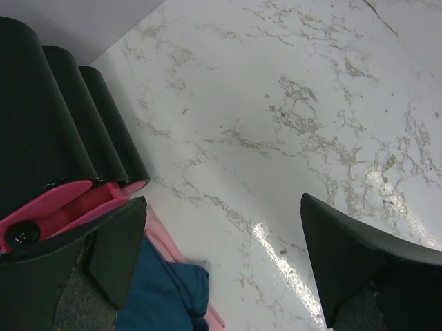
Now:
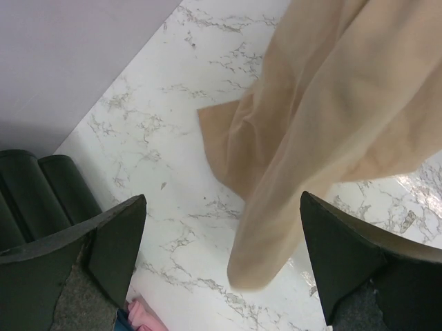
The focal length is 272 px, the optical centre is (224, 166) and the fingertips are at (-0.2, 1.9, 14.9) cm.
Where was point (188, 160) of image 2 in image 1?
[211, 91]
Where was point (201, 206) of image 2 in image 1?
[216, 133]
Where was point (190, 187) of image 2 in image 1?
[209, 116]
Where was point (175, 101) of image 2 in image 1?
[206, 38]
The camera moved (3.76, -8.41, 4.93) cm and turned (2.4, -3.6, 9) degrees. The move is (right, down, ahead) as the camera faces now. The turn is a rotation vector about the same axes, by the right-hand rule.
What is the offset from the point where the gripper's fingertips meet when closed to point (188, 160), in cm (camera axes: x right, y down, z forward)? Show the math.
Same point in image 1: (211, 91)
Lens distortion: small
Without the rotation = (211, 91) rotated by (-2.4, 3.6, -9) degrees = (218, 105)
Shift in y = 105 - 160 = -55 px
Pixels from centre = 105 - 166 = -61 px
Depth = (focal length * move down - pixels from centre * move ahead) / shift = (272 * (-8.41) - (-61) * 4.93) / (-55) = (-2287.52 - (-300.73)) / (-55) = -1986.79 / (-55) = 36.1 cm
Right of the camera = (x - centre x) * depth / focal length = (188 - 224) * 36.1 / 272 = -4.8 cm
Down from the camera = (y - centre y) * depth / focal length = (160 - 166) * 36.1 / 272 = -0.8 cm
From the fingertips = (right, down, depth) - fingertips = (-4.8, -0.8, 36.1) - (-0.2, 1.9, 14.9) = (-4.6, -2.7, 21.2) cm
Would the fingertips close on that exact spot? no
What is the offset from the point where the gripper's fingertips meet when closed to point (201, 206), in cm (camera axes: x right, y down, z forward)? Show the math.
Same point in image 1: (216, 133)
Lens distortion: small
Without the rotation = (216, 133) rotated by (-2.4, 3.6, -9) degrees = (229, 145)
Shift in y = 145 - 206 = -61 px
Pixels from centre = 145 - 166 = -21 px
Depth = (focal length * move down - pixels from centre * move ahead) / shift = (272 * (-8.41) - (-21) * 4.93) / (-61) = (-2287.52 - (-103.53)) / (-61) = -2183.99 / (-61) = 35.8 cm
Right of the camera = (x - centre x) * depth / focal length = (201 - 224) * 35.8 / 272 = -3.0 cm
Down from the camera = (y - centre y) * depth / focal length = (206 - 166) * 35.8 / 272 = 5.3 cm
From the fingertips = (right, down, depth) - fingertips = (-3.0, 5.3, 35.8) - (-0.2, 1.9, 14.9) = (-2.8, 3.4, 20.9) cm
Would the fingertips close on that exact spot? no
